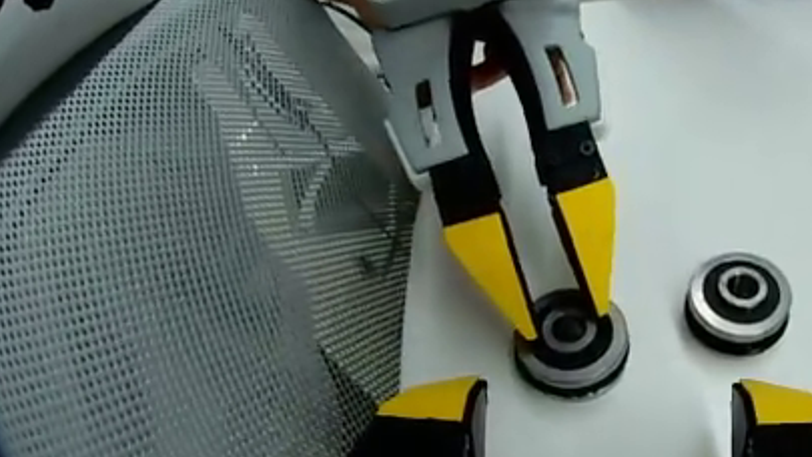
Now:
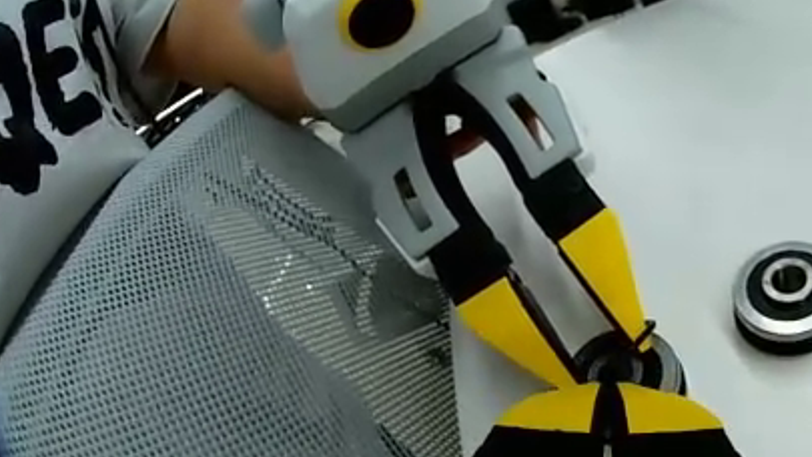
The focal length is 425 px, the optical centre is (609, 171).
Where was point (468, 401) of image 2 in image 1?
[416, 316]
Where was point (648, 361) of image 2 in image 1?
[602, 325]
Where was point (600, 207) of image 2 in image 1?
[603, 175]
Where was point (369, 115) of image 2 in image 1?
[410, 19]
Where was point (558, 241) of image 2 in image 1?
[555, 194]
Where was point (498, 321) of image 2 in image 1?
[479, 251]
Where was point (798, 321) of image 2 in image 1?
[741, 325]
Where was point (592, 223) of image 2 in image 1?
[592, 188]
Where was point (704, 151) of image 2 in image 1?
[693, 148]
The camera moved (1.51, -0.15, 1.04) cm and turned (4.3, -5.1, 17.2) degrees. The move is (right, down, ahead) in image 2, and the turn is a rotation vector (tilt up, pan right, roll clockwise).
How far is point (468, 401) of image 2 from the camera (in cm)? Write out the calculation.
Match in image 1: (416, 316)
Lens distortion: too large to triangulate
Depth: about 16.0 cm
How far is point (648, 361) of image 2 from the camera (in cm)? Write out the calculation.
Match in image 1: (602, 325)
Lens distortion: too large to triangulate
Depth: about 13.1 cm
